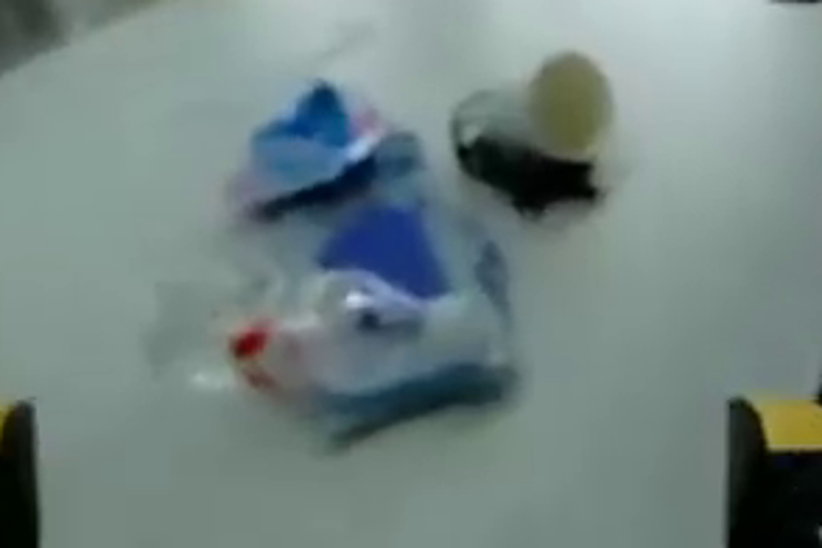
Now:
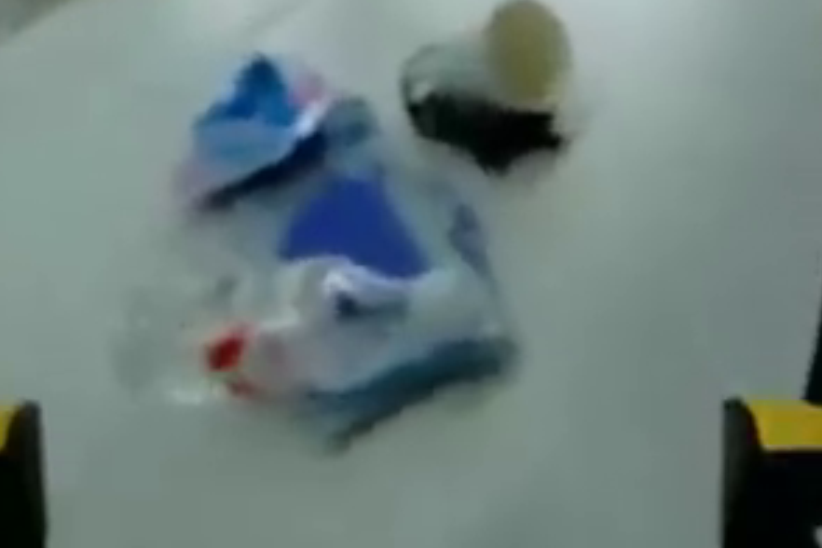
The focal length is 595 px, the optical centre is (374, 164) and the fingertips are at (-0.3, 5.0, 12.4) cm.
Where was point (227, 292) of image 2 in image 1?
[260, 290]
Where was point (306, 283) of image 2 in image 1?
[329, 293]
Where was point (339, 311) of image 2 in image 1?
[361, 324]
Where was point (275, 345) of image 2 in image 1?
[294, 344]
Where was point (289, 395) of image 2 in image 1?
[302, 393]
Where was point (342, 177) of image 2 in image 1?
[384, 205]
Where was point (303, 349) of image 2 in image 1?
[320, 351]
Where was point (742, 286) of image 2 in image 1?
[752, 344]
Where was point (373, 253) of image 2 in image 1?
[398, 271]
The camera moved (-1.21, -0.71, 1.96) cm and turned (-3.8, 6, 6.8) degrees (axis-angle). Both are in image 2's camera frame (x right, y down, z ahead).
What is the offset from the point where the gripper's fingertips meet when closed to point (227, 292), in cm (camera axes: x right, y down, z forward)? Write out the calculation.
Match in image 1: (260, 290)
Lens distortion: small
Corrected for the turn = (260, 290) rotated by (3.8, -6, -6.8) degrees = (210, 268)
Disparity in y = 268 − 292 = -24 px
Pixels from centre = 268 − 164 = 104 px
Depth = (focal length × move down − pixels from centre × move ahead) / disparity = (595 × (-0.71) − 104 × 1.96) / (-24) = (-422.45 − 203.84) / (-24) = -626.29 / (-24) = 26.1 cm
Right of the camera ≈ -6.7 cm
Down from the camera ≈ 5.8 cm
Offset = (right, down, depth) − fingertips = (-6.7, 5.8, 26.1) − (-0.3, 5.0, 12.4) = (-6.4, 0.8, 13.7) cm
Would the fingertips close on that exact spot? no
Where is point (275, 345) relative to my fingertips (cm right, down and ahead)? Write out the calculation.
Match in image 1: (294, 344)
Lens distortion: small
Corrected for the turn = (294, 344) rotated by (3.8, -6, -6.8) degrees = (251, 316)
Disparity in y = 316 − 345 = -29 px
Pixels from centre = 316 − 164 = 152 px
Depth = (focal length × move down − pixels from centre × move ahead) / disparity = (595 × (-0.71) − 152 × 1.96) / (-29) = (-422.45 − 297.92) / (-29) = -720.37 / (-29) = 24.8 cm
Right of the camera ≈ -4.3 cm
Down from the camera ≈ 7.9 cm
Offset = (right, down, depth) − fingertips = (-4.3, 7.9, 24.8) − (-0.3, 5.0, 12.4) = (-4.0, 2.9, 12.4) cm
Would the fingertips close on that exact spot? no
